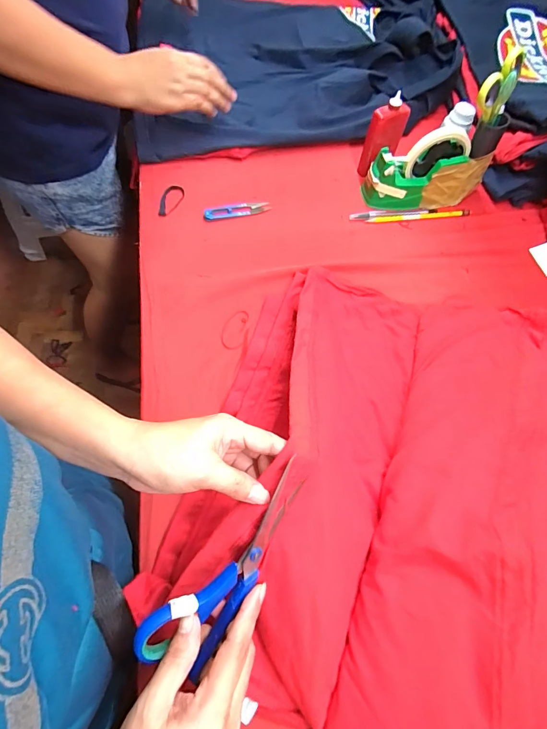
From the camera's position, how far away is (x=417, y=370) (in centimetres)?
44.1

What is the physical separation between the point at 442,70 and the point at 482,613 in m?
0.896

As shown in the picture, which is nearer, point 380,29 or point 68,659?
point 68,659

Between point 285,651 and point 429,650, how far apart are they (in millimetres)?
117

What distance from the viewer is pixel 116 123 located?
27.64 inches

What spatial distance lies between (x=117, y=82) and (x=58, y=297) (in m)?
1.188

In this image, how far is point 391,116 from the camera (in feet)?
1.822

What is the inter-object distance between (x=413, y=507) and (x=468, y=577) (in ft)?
0.211

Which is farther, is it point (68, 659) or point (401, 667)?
point (401, 667)

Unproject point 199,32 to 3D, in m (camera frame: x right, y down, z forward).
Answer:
(-0.160, -0.719, 0.785)

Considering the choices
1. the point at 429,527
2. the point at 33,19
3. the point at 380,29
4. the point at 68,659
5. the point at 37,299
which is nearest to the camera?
the point at 68,659

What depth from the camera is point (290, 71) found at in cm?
73.0

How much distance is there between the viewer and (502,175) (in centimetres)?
62.2

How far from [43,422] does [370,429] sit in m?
0.315

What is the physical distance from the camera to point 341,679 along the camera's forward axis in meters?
0.307

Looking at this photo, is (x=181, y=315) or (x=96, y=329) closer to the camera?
(x=181, y=315)

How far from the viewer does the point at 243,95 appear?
0.689 meters

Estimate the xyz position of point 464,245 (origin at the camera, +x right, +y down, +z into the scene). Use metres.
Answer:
(0.302, -0.188, 0.575)

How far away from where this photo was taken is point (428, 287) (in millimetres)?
533

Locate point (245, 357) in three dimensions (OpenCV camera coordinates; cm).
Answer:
(-3.5, -0.9, 46.1)

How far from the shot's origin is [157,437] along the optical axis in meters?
0.261

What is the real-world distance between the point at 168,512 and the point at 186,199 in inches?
18.05

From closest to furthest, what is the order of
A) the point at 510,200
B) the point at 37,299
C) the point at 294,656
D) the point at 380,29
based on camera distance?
the point at 294,656 < the point at 510,200 < the point at 380,29 < the point at 37,299
